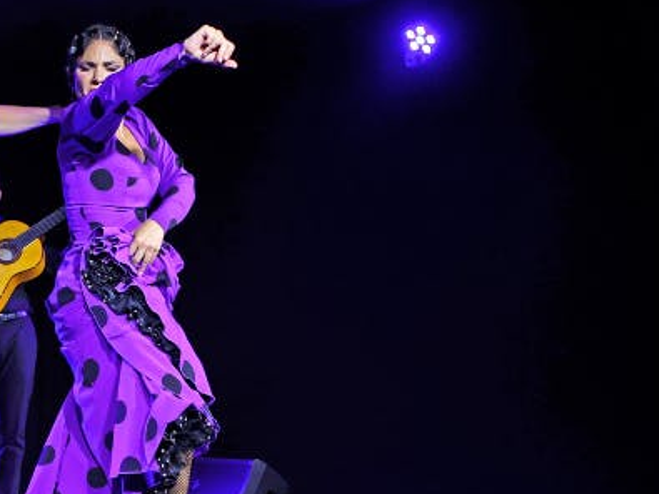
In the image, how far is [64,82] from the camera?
8.04m

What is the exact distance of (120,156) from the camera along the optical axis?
145 inches

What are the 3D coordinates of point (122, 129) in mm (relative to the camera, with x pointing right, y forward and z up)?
(-572, 3675, 331)

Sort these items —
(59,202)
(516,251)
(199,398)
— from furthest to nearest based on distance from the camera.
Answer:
(59,202)
(516,251)
(199,398)

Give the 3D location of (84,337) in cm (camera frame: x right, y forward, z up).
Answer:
(-67, 360, -25)

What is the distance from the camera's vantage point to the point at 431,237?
6.95 metres

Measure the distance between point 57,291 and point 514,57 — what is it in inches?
144

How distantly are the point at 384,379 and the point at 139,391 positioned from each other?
3.59 metres

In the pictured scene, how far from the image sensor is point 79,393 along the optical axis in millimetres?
3622

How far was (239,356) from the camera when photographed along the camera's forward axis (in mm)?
7571

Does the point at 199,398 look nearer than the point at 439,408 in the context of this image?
Yes

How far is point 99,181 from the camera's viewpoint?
144 inches

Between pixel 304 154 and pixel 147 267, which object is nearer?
pixel 147 267

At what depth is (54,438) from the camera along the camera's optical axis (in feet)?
12.0

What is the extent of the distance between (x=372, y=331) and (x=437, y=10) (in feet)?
5.52

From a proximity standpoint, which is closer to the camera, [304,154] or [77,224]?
[77,224]

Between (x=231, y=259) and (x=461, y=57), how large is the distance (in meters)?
1.75

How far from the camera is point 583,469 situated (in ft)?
21.1

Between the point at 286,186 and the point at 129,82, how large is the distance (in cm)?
407

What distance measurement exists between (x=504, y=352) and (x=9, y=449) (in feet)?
8.00

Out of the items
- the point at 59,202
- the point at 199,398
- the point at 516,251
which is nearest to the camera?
the point at 199,398

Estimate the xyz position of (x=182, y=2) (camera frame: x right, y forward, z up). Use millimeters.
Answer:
(-765, 6996, 1302)

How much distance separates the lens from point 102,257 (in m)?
3.60
